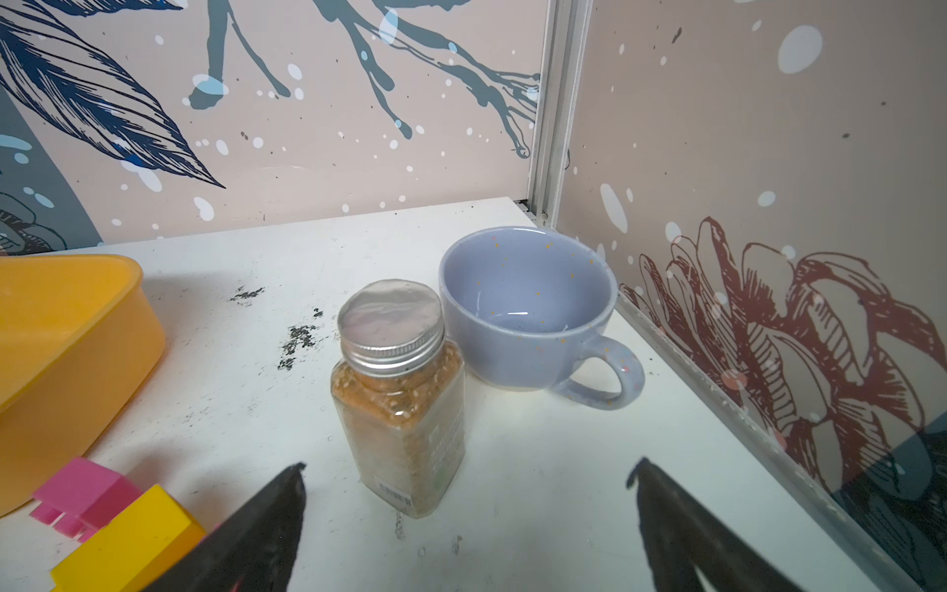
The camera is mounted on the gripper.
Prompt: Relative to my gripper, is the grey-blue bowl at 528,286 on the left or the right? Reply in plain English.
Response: Horizontally, the grey-blue bowl at 528,286 is offset from the gripper to the right.

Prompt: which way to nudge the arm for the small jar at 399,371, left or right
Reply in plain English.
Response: In this image, the small jar at 399,371 sits on the gripper's left.

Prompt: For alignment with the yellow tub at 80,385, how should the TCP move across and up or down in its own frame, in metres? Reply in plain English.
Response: In the tool frame, pointing the fingers straight at the yellow tub at 80,385 calls for a shift of 0.219 metres left and 0.041 metres down.

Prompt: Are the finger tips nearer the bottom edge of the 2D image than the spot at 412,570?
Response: No.

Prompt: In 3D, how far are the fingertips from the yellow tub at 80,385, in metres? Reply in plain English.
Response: From the end effector fingertips to the yellow tub at 80,385 it is 0.238 metres.

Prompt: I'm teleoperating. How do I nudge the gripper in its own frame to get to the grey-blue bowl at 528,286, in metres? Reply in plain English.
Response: The fingertips will meet the grey-blue bowl at 528,286 after a gripper-frame move of 0.050 metres right, 0.035 metres down and 0.187 metres forward.

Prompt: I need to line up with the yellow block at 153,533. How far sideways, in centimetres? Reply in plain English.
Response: The sideways correction needed to align the end effector with the yellow block at 153,533 is 14.0 centimetres left.

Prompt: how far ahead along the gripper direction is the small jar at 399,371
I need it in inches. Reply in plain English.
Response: Measured along the approach axis, the fingertips are short of the small jar at 399,371 by 1.5 inches.

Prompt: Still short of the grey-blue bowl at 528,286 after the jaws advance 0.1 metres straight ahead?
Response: Yes.

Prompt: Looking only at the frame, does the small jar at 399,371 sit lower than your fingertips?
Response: No.

